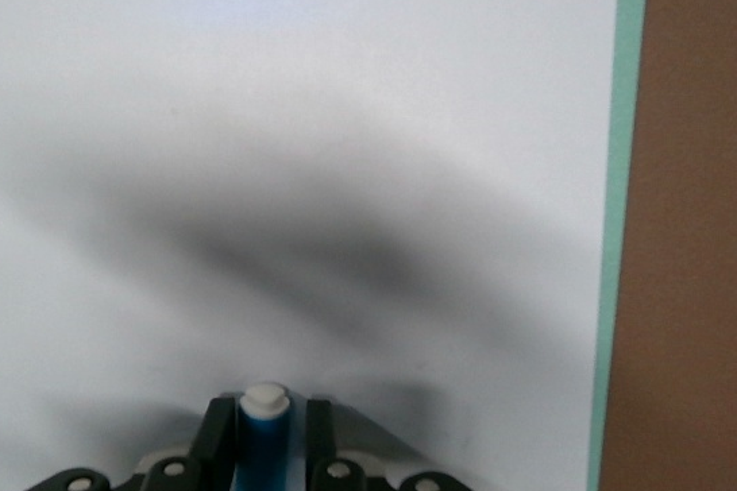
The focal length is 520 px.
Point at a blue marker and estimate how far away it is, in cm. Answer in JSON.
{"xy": [259, 456], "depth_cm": 15.2}
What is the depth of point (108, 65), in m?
0.15
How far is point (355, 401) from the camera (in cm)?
16.3
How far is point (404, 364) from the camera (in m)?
0.16
